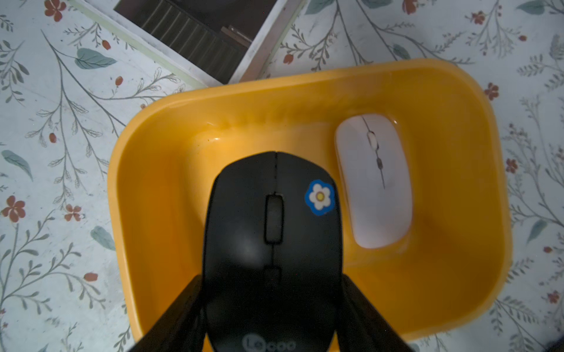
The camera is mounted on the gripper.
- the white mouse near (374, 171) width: 56 mm
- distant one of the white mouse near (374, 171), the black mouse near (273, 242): The white mouse
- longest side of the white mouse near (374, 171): 111 mm
